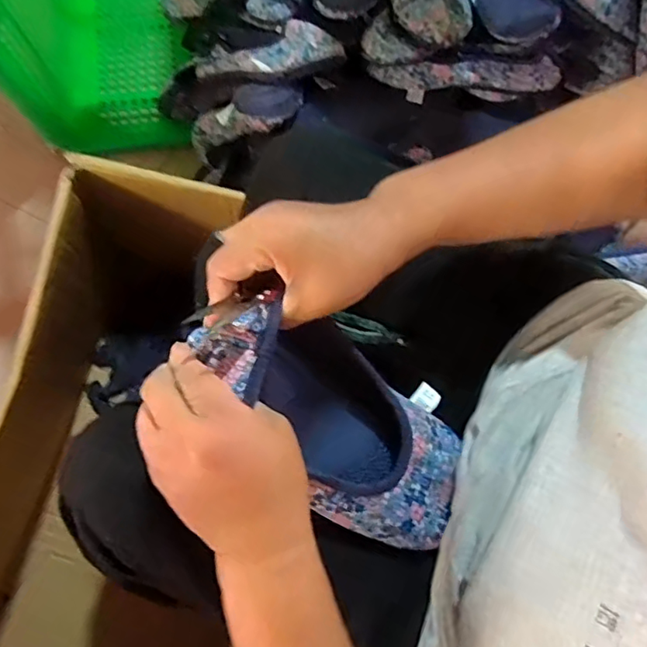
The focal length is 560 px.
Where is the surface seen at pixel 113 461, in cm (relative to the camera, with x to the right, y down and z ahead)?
(-15.8, 10.4, 42.4)

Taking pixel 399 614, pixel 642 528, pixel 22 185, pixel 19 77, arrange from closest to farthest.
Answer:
pixel 642 528, pixel 399 614, pixel 19 77, pixel 22 185

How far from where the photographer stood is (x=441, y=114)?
0.769m

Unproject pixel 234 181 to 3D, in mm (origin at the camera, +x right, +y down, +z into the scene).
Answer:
(-126, -201, 802)

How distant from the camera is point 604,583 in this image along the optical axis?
0.874 feet

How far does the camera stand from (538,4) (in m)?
0.691

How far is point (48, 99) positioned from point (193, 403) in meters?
0.729

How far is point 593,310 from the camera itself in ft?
1.560

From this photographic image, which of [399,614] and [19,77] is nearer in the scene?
[399,614]

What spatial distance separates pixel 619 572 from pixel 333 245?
220mm

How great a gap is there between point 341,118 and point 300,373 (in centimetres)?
46.1

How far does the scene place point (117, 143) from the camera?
92.6cm

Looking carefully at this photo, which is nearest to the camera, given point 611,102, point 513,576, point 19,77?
point 513,576

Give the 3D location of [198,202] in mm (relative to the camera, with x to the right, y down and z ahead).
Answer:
(-143, -138, 647)

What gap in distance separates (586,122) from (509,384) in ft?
0.632

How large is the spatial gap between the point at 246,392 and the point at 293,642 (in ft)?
0.450

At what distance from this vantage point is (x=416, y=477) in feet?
1.364

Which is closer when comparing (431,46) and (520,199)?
(520,199)

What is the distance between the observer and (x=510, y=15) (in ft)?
2.291

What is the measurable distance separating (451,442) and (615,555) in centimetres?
17.3

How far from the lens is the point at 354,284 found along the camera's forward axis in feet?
1.113

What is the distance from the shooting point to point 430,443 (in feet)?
1.380

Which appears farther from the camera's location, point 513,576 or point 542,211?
point 542,211
